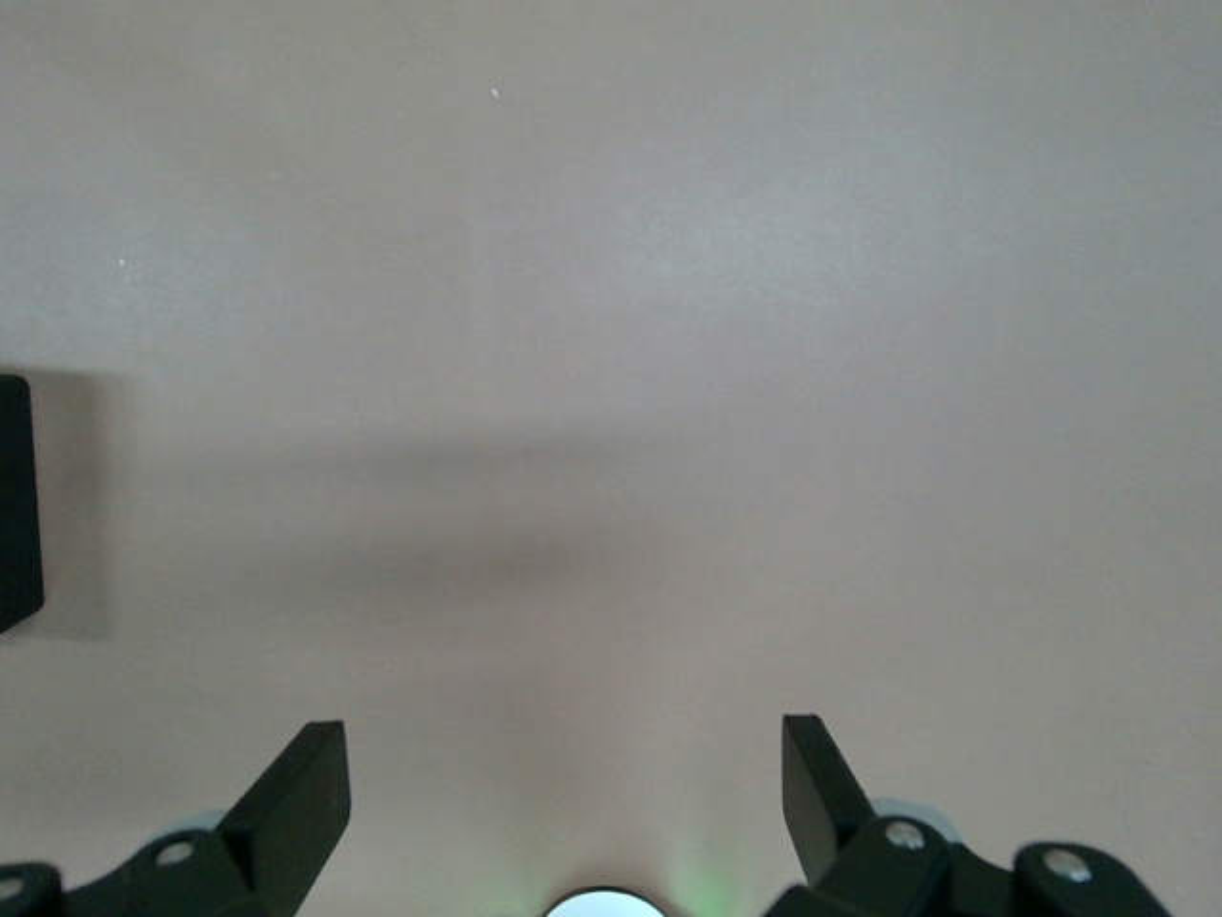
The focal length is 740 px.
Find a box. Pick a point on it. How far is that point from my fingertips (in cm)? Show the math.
Where the fingertips would meet: at (567, 730), depth ≈ 16.4 cm
Box: at (18, 499), depth ≈ 63.6 cm
Ahead = object depth - fingertip depth = 63.6 - 16.4 = 47.2 cm
Right of the fingertips ≈ -50.9 cm
Down from the fingertips ≈ -2.7 cm
Total distance = √(ahead² + right² + down²) = √(47.2² + (-50.9)² + (-2.7)²) = 69.5 cm
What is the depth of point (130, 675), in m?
0.698
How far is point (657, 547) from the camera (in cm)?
65.7
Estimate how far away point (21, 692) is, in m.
0.706
